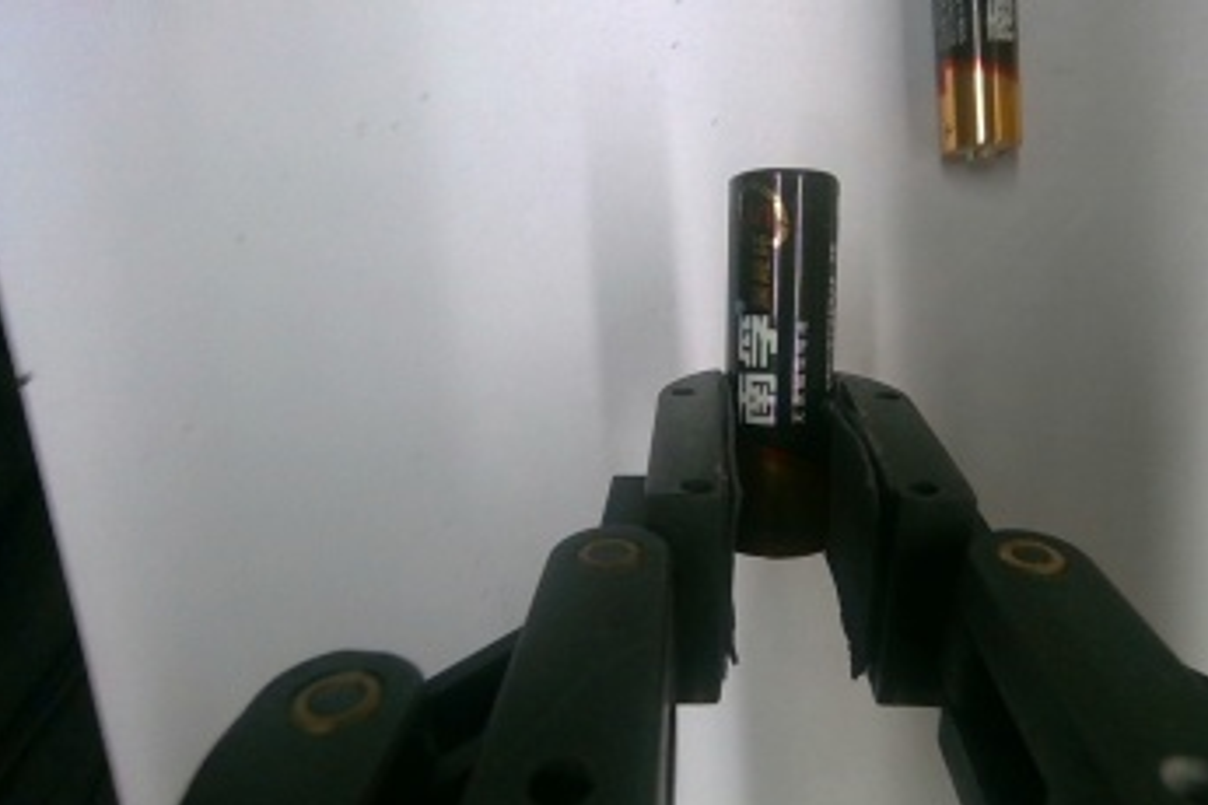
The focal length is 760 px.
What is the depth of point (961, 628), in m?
0.073
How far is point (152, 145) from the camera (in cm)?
13.8
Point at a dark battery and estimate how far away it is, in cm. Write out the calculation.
Location: (782, 351)
Opposite edges: (777, 555), (784, 170)
Apparent size = √((784 − 777)² + (555 − 170)²) = 385 px
True size ≈ 4.7 cm
Distance from the camera = focal length × true size ÷ apparent size = 760 × 4.7 ÷ 385 = 9.3 cm
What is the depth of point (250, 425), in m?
0.146
